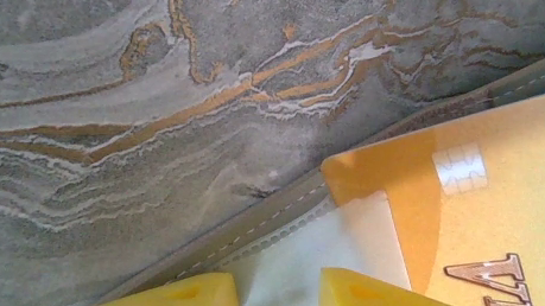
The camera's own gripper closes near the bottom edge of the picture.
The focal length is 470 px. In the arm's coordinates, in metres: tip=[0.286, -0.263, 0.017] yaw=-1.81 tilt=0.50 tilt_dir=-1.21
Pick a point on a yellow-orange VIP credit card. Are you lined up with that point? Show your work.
Yellow-orange VIP credit card: at (505, 195)
Going straight down, the gripper lands at: (264, 286)
Offset right in the image ≈ 0.043 m
Offset up in the image ≈ 0.020 m
Image right, in the arm's axes = (cos(yaw), sin(yaw)) = (cos(-1.81), sin(-1.81)) = (-0.237, -0.972)
Image up, in the arm's axes = (-sin(yaw), cos(yaw)) = (0.972, -0.237)
Move = offset right × image right + offset up × image up = 0.043 × (-0.237, -0.972) + 0.020 × (0.972, -0.237) = (0.009, -0.047) m
Goal = tip + move = (0.286, -0.263) + (0.009, -0.047) = (0.295, -0.310) m
Distance to move = √(0.009² + (-0.047)²) = 0.048 m
Lined up (within 0.02 m)? 0.048 ≥ 0.02, so no
